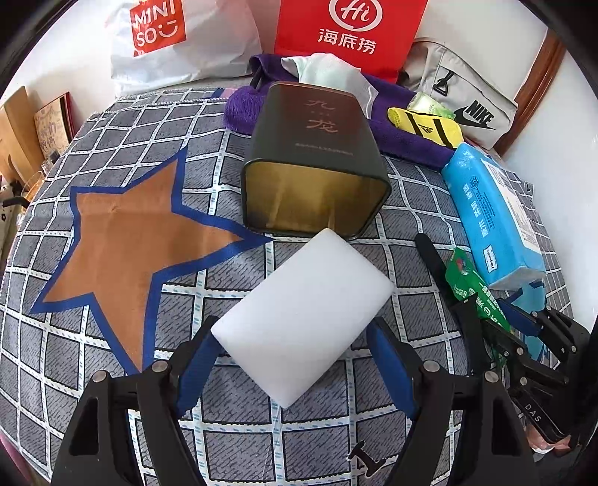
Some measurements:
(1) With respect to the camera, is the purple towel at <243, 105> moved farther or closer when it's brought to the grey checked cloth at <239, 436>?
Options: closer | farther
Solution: closer
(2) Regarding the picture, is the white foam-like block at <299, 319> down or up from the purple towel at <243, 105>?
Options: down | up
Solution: down
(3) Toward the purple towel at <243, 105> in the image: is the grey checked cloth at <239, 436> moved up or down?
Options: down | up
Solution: up
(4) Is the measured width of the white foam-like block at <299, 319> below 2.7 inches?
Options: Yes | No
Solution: Yes
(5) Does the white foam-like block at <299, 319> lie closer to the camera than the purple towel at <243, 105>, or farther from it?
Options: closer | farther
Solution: closer
